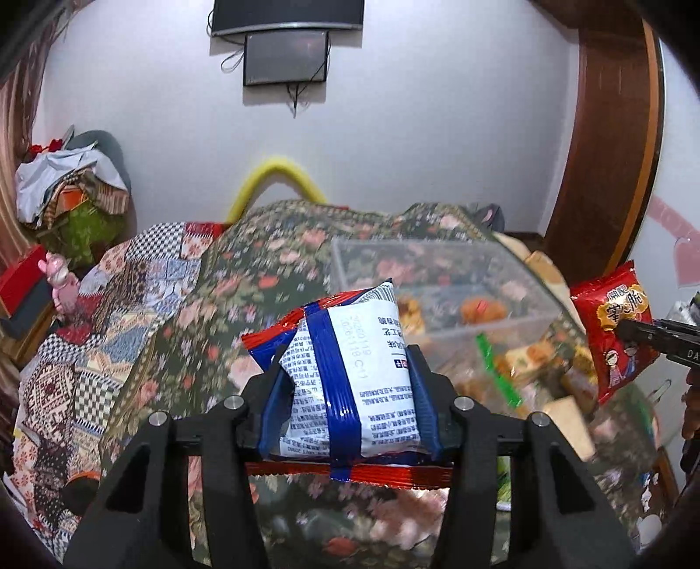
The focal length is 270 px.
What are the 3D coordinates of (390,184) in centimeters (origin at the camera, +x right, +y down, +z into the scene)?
(22.9, -56.8, 148.0)

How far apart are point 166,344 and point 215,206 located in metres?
1.205

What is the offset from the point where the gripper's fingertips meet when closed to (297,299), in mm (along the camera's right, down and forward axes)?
(-68, -13, 210)

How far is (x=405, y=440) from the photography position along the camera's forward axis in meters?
0.083

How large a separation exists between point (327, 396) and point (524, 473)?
0.069 m

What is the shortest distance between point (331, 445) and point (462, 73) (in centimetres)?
175.1

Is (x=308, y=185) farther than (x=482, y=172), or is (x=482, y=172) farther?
(x=482, y=172)

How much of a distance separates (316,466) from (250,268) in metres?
0.369

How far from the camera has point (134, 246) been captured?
0.690 meters

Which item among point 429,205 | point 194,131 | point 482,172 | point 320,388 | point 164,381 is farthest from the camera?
point 482,172

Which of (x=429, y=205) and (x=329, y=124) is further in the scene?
(x=329, y=124)

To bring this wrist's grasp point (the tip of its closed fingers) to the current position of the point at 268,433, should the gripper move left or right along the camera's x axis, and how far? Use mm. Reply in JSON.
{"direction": "left", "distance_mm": 25}

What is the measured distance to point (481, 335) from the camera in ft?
0.737

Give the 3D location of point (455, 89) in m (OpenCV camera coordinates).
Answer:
(0.602, -1.114, 1.164)

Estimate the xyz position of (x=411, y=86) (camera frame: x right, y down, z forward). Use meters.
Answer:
(0.329, -1.052, 1.137)

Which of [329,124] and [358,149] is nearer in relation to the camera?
[329,124]

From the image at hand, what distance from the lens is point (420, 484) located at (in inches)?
3.16

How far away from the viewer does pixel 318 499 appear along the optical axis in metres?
0.160

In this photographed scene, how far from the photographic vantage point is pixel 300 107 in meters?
1.122

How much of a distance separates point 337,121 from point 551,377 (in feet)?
4.524

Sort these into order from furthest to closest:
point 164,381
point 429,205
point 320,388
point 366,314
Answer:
point 429,205
point 164,381
point 366,314
point 320,388

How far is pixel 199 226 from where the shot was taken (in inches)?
30.36

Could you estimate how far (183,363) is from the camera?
0.969 feet

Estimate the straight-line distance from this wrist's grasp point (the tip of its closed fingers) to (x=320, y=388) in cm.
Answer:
4.3

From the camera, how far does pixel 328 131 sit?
48.42 inches

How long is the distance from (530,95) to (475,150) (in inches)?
26.87

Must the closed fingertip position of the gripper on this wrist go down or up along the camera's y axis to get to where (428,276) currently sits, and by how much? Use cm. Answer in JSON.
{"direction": "up", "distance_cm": 4.4}
